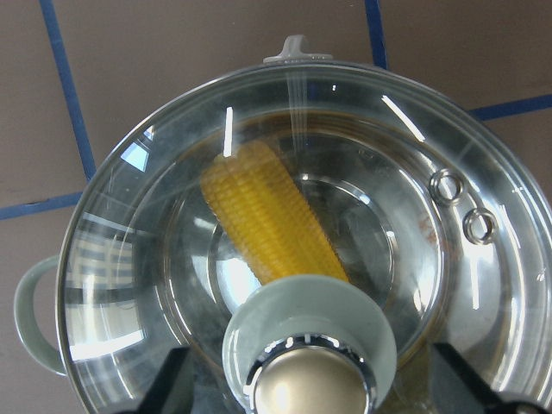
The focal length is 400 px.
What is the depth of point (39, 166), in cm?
32.6
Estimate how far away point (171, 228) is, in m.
0.245
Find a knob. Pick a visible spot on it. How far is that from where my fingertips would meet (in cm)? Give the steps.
Where the fingertips would meet: pixel (308, 354), depth ≈ 16.0 cm
Knob: pixel (310, 389), depth ≈ 13.5 cm
Ahead = object depth - fingertip depth = 13.5 - 16.0 = -2.5 cm
Right of the fingertips ≈ -0.1 cm
Down from the fingertips ≈ 0.3 cm
Distance = sqrt(ahead^2 + right^2 + down^2) = sqrt((-2.5)^2 + (-0.1)^2 + 0.3^2) = 2.5 cm
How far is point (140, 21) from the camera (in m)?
0.303
